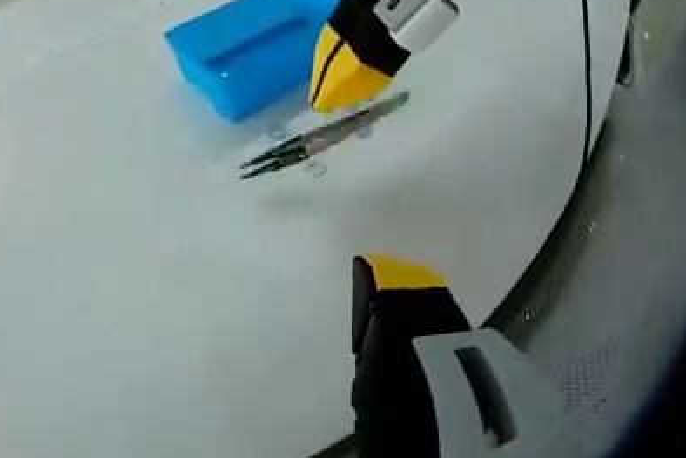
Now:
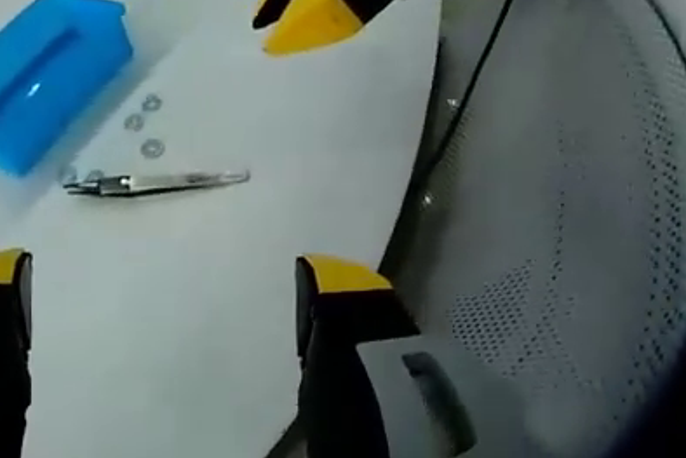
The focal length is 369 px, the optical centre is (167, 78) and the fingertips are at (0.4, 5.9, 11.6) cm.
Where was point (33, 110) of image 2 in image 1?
[258, 71]
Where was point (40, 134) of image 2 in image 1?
[261, 92]
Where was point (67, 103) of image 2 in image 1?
[288, 74]
